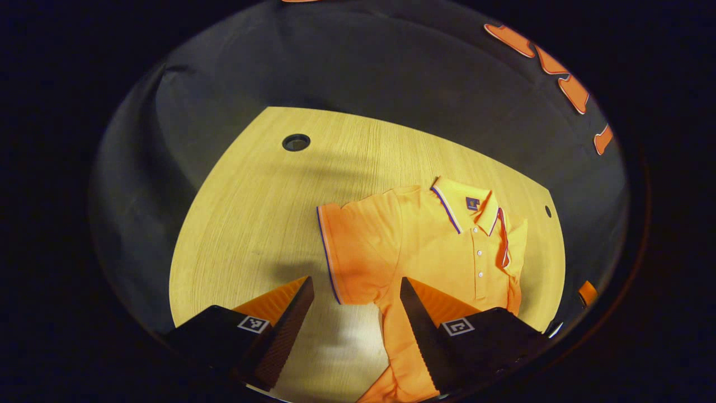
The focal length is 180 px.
Question: How far away from the viewer does the surface at (498, 206) sit?
(A) 1.344 m
(B) 0.651 m
(C) 0.315 m
(D) 2.775 m
Answer: C

Question: How far away from the viewer does the wooden table at (251, 212) sit?
(A) 0.087 m
(B) 0.225 m
(C) 0.054 m
(D) 0.140 m
Answer: B

Question: How far away from the viewer does the surface at (451, 292) sit?
(A) 1.989 m
(B) 0.945 m
(C) 0.214 m
(D) 0.449 m
Answer: C

Question: How far away from the viewer does the surface at (480, 317) sit?
(A) 0.218 m
(B) 0.062 m
(C) 0.143 m
(D) 0.094 m
Answer: B

Question: How far away from the viewer does the surface at (360, 228) sit?
(A) 0.433 m
(B) 0.247 m
Answer: B

